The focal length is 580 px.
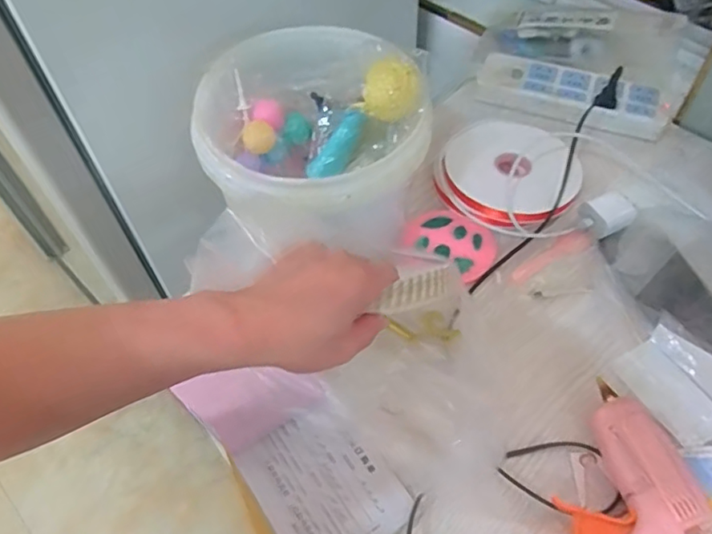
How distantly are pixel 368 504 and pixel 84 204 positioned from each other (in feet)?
3.596

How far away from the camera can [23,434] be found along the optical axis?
35.7 centimetres

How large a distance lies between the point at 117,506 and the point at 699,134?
4.611 ft

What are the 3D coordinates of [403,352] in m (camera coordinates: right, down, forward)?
(0.044, 0.079, 0.538)

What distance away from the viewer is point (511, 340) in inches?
22.24

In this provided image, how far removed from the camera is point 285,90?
21.63 inches

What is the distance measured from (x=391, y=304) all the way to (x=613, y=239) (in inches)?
12.22

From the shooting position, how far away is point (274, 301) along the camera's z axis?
0.371 metres

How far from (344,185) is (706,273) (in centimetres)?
40.1

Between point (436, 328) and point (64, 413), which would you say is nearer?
point (64, 413)

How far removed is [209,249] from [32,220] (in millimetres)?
1199

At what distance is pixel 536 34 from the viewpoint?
0.794 meters

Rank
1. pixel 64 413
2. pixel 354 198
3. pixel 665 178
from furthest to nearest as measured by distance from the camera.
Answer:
pixel 665 178 → pixel 354 198 → pixel 64 413

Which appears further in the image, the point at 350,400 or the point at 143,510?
the point at 143,510

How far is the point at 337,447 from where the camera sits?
503 millimetres

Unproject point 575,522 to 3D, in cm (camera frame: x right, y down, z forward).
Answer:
(17.1, 20.0, 45.5)

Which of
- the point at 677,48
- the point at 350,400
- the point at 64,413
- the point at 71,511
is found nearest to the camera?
the point at 64,413

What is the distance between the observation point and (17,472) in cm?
143.8

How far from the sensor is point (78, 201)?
1.310m

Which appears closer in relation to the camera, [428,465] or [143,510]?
[428,465]

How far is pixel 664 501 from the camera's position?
442mm

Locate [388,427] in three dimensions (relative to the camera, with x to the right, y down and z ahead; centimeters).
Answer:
(2.8, 14.1, 51.0)

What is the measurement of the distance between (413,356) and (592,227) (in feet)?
0.828
